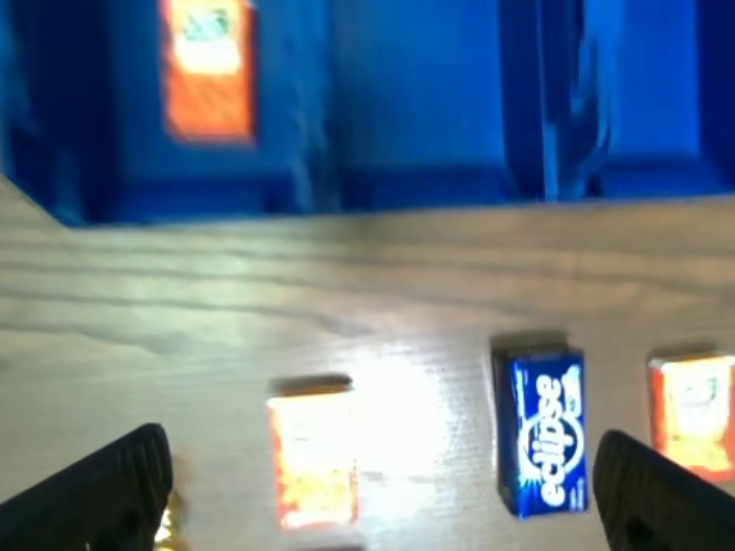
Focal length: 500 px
I'd like the distance from the camera to the blue gum pack @ (x=544, y=433). Round it.
Answer: The depth is 23 centimeters.
So is the tray @ (x=398, y=169) further from the camera than 50 centimeters, would you say? (Y/N)
Answer: N
The spot at pixel (x=84, y=201) nearer to the lens than the orange box @ (x=313, y=453)? (Y/N)
Answer: Y
how much behind the spot at pixel (x=135, y=498) is the spot at pixel (x=631, y=317)
Round it.
Answer: 17 centimeters farther.
the depth at the spot at pixel (x=181, y=92)? Round it.
Answer: Roughly 20 centimeters from the viewpoint.
Estimate how far the orange box @ (x=313, y=453) lies from the spot at pixel (x=135, y=498) in the physical scene. Round it.
Answer: The distance is about 16 centimeters.
Compute the depth of the spot at pixel (x=74, y=328) in camera coordinates. Round it.
Answer: About 23 centimeters.
Not the pixel distance, the real one: how far is the tray @ (x=398, y=169) from the blue gum pack @ (x=544, y=433)? Round it.
Answer: It comes to 14 centimeters.
